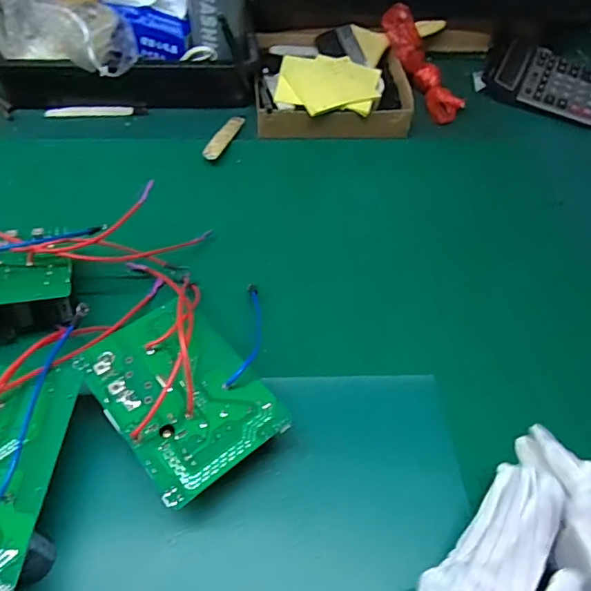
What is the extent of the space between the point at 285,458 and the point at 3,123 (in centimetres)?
61.8

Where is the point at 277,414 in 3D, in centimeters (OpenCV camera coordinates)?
(-1.4, 9.4, 40.6)

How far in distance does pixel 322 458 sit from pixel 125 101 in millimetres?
606

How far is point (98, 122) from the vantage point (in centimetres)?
73.6

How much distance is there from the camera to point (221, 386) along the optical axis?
1.375ft

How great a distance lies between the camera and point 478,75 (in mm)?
850

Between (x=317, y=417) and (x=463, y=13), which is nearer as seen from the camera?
(x=317, y=417)

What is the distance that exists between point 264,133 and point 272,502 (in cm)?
50.2

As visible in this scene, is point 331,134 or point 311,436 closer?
point 311,436

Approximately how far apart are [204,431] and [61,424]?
10.9cm

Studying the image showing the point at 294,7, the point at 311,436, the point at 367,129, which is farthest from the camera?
the point at 294,7

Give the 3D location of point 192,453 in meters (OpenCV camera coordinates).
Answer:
(-0.077, 0.118, 0.384)

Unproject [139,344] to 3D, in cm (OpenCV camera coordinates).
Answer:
(-13.4, 4.2, 44.0)

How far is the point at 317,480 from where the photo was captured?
0.42m

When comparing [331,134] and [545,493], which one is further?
[331,134]

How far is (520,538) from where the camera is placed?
323 millimetres

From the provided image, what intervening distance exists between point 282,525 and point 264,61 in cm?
70.4

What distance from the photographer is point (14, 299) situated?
1.498 ft

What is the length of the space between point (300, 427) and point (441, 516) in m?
0.13

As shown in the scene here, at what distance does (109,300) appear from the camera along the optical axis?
0.53 meters

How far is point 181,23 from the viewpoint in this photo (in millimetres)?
725

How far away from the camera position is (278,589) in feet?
1.24

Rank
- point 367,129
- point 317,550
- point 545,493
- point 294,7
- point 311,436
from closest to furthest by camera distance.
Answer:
point 545,493 → point 317,550 → point 311,436 → point 367,129 → point 294,7
